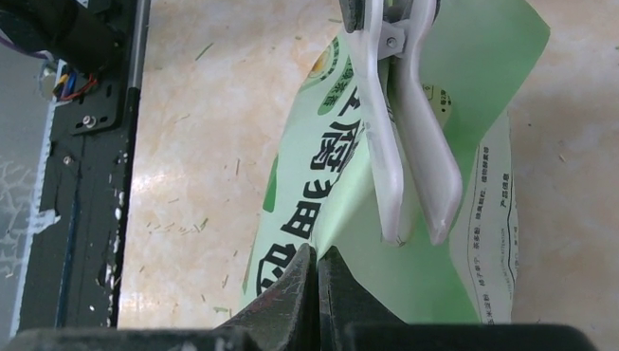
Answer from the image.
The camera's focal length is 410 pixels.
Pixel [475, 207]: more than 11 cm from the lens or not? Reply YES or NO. YES.
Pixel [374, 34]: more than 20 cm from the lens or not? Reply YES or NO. NO.
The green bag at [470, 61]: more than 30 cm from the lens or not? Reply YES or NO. NO.
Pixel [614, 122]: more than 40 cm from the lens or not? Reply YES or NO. NO.
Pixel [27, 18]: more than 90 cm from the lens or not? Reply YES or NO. NO.
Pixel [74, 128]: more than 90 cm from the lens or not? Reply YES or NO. NO.
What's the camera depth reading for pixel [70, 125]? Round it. ~49 cm.
